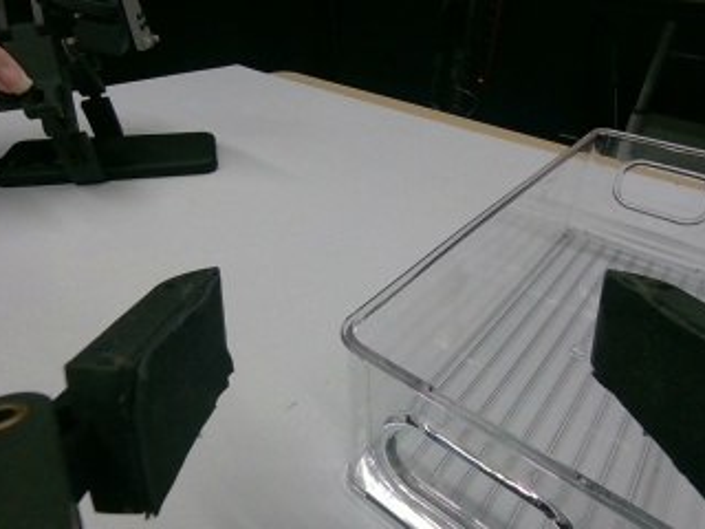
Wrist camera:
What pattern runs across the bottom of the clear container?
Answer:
Parallel ridged lines
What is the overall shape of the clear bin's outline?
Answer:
Rectangular
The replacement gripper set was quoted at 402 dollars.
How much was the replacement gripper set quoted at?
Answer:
It was quoted at 402 dollars.
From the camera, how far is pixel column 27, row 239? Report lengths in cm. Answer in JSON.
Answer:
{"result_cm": 30.7}
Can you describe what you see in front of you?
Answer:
I see a white tabletop with an empty, see-through plastic bin on the right side. My two dark gripper fingers are in the foreground, and a black device with a flat base is at the upper left, with a fingertip beside it. The background behind the table is mostly dark.
